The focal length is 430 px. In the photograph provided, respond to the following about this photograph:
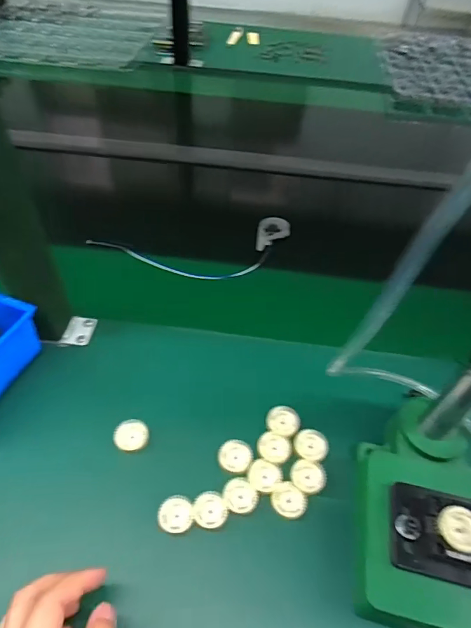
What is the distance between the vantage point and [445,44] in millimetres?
1258

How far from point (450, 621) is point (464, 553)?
0.05m

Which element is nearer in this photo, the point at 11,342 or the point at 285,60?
the point at 11,342

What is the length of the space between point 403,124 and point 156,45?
0.70 metres

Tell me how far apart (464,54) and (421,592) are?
54.79 inches

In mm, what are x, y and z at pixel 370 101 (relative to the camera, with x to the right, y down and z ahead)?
(370, -585, 1171)

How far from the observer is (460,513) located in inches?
13.44

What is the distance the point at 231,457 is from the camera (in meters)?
0.42

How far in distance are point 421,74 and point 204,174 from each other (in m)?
0.64

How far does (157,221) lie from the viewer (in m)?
1.26

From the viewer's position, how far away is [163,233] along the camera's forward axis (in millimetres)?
1277

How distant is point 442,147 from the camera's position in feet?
3.63

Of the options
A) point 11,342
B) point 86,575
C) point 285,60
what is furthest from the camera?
point 285,60

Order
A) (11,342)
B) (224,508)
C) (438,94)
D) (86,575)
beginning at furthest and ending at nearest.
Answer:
(438,94)
(11,342)
(224,508)
(86,575)

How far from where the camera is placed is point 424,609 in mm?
327

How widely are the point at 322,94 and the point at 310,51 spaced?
117 millimetres

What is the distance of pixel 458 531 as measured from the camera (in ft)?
1.11

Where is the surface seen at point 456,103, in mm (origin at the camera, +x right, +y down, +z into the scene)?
(541, -515, 1047)

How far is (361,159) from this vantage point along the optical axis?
1.31 m

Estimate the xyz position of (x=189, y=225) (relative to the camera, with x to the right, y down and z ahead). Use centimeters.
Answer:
(-14.4, -27.2, 130.8)

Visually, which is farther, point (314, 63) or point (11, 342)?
point (314, 63)

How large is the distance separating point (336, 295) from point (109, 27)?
1054 mm

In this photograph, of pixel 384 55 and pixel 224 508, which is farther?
pixel 384 55
